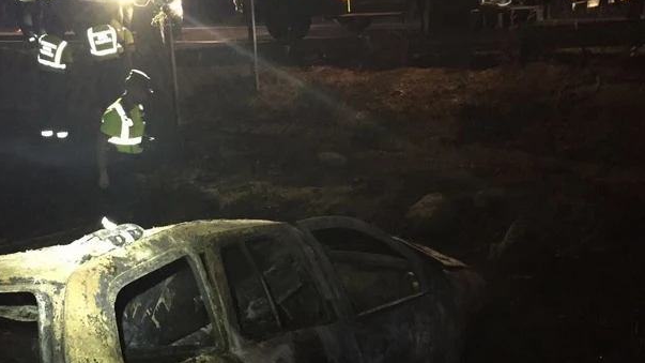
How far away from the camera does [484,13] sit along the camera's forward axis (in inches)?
581

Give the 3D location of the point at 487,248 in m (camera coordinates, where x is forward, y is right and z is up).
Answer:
(7.33, 1.40, -0.57)

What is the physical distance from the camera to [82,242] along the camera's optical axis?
3292mm

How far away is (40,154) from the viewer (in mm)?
11801

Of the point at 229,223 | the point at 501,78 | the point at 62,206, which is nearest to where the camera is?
the point at 229,223

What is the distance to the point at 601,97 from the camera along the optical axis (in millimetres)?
10410

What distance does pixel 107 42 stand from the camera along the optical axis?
9029mm

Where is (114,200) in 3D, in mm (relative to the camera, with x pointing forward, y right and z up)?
(9533, -2350, -218)

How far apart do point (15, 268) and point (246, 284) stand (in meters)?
1.63

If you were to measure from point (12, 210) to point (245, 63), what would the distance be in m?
6.66

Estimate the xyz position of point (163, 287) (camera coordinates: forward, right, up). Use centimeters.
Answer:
(424, -80, -53)

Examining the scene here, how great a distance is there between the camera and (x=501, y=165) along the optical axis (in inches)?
367

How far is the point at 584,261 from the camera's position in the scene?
6.70 m

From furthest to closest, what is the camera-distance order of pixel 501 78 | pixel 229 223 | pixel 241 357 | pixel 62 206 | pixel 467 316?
pixel 501 78
pixel 62 206
pixel 467 316
pixel 229 223
pixel 241 357

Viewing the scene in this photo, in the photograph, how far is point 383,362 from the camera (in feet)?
13.2

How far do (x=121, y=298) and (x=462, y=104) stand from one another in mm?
8128

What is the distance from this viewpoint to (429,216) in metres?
7.88

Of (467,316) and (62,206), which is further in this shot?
(62,206)

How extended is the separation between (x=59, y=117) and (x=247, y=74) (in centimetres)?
516

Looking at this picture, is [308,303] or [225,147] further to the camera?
[225,147]

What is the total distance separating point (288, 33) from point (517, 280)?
11980 millimetres

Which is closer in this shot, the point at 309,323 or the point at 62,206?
the point at 309,323

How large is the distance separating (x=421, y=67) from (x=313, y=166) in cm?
367
